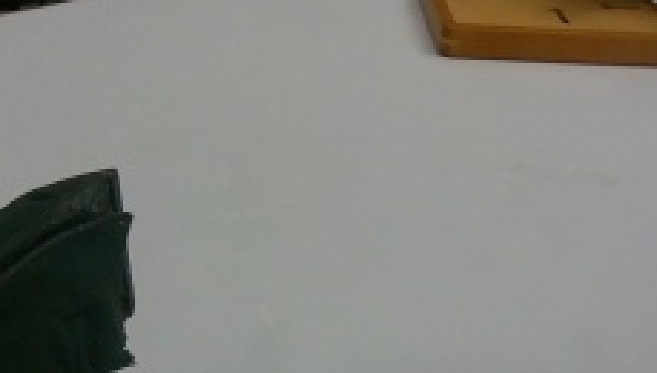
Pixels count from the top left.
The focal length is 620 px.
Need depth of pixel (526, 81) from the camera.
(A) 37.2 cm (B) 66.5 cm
(A)

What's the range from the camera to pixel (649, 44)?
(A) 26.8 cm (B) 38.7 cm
(B)

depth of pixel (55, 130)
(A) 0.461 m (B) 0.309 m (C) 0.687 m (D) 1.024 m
(B)

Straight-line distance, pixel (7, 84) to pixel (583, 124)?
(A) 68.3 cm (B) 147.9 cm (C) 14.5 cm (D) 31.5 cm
(D)

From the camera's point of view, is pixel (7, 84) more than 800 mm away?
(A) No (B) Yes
(A)

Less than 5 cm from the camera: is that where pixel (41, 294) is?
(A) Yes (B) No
(B)

